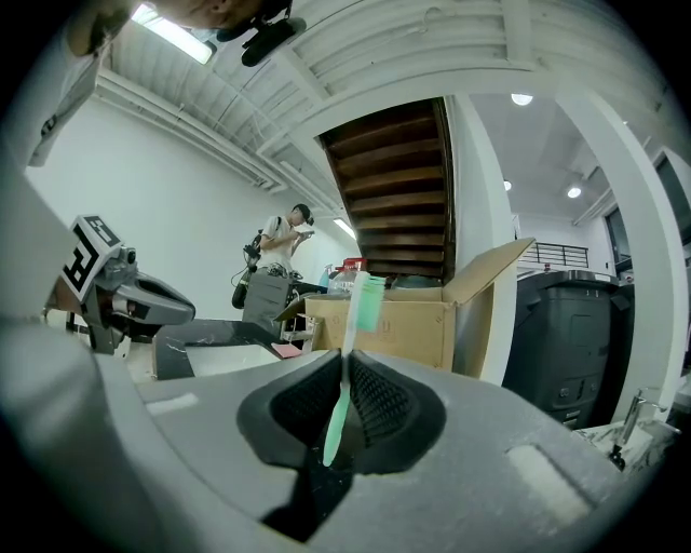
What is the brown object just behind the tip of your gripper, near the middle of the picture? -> An open cardboard box.
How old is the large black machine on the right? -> I can't tell its age from a photo.
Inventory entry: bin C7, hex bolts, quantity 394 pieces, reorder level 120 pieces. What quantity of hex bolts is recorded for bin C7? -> The entry records 394 pieces.
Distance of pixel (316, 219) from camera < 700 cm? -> Yes
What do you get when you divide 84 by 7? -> 12
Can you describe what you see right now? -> I see a white-walled workspace with a green and white toothbrush held in my gripper, an open box behind it, a person standing in the background, and wooden stairs seen from below.
